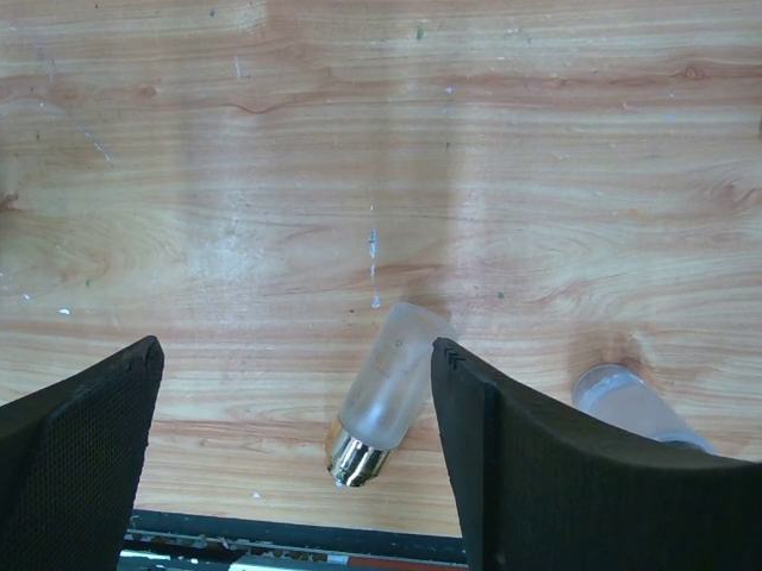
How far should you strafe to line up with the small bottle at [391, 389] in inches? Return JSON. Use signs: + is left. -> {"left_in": -1.6}
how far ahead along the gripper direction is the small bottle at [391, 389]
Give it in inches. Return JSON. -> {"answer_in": 1.6}
